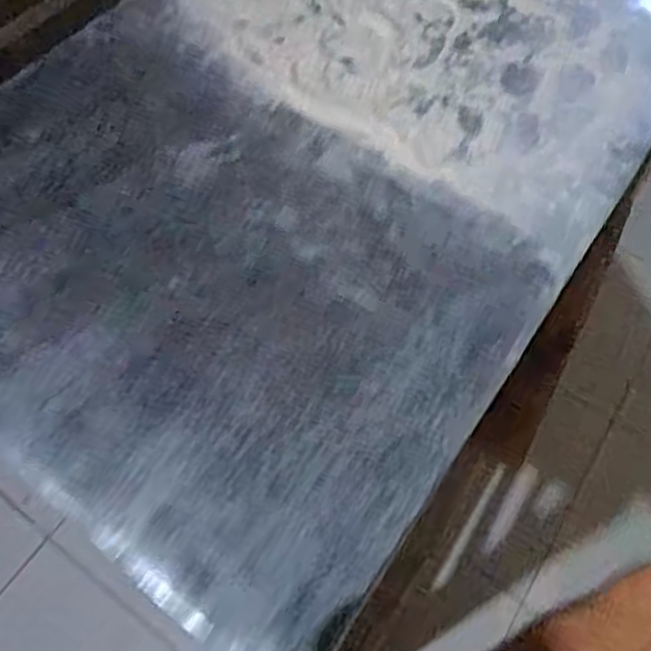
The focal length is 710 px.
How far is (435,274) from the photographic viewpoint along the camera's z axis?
68.1cm

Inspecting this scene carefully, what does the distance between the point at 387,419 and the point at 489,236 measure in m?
0.196

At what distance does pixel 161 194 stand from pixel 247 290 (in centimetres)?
13.5

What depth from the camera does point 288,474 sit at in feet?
2.070

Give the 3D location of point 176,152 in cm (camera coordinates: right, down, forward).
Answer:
(-15.2, -18.0, 74.0)

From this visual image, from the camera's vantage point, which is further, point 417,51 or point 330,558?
point 417,51

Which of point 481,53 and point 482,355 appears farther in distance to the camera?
point 481,53

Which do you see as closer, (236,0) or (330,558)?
(330,558)

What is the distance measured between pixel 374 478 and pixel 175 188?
1.117ft

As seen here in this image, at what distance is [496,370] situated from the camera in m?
0.651

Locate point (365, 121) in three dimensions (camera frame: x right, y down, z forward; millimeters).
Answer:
(42, -224, 758)

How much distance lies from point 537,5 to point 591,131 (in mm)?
211

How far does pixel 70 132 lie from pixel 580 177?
0.527 metres

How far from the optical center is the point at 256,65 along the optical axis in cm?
79.3

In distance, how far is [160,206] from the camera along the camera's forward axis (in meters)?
0.723

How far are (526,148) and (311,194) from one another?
0.765ft

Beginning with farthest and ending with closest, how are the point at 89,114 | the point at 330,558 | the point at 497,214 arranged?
the point at 89,114 > the point at 497,214 > the point at 330,558

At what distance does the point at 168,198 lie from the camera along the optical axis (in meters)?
0.727

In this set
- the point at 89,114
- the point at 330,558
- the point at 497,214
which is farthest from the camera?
the point at 89,114

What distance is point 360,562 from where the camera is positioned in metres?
0.604

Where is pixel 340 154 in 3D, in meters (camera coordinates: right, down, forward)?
(0.015, -0.183, 0.747)

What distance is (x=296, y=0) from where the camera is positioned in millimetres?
827

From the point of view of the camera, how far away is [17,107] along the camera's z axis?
0.744 m
